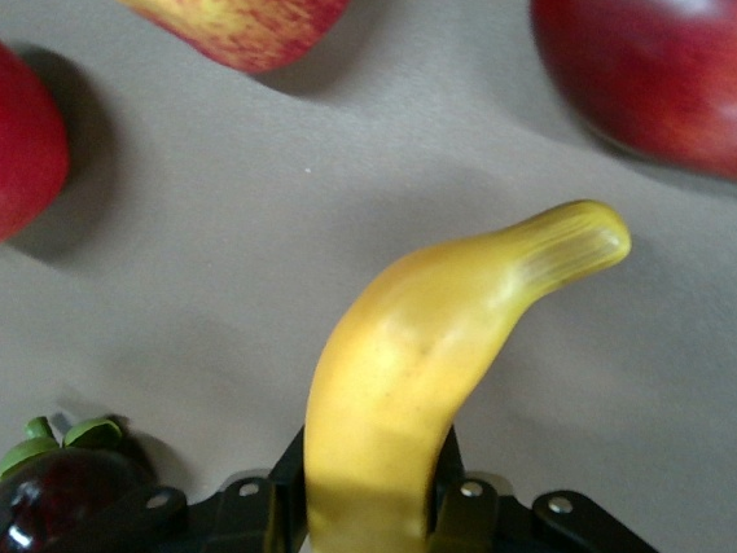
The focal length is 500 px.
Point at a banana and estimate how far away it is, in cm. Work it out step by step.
Location: (420, 337)
Endpoints: (312, 551), (526, 221)
Size in pixels = √((526 - 312)² + (551 - 221)²) = 393 px
Actual size ≈ 9.8 cm
Depth = focal length · actual size / size in pixels = 500 · 9.8 / 393 = 12.5 cm
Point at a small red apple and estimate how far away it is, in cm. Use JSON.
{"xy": [29, 136], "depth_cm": 15.7}
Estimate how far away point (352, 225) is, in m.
0.178
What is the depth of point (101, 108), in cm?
18.6
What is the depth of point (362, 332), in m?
0.118
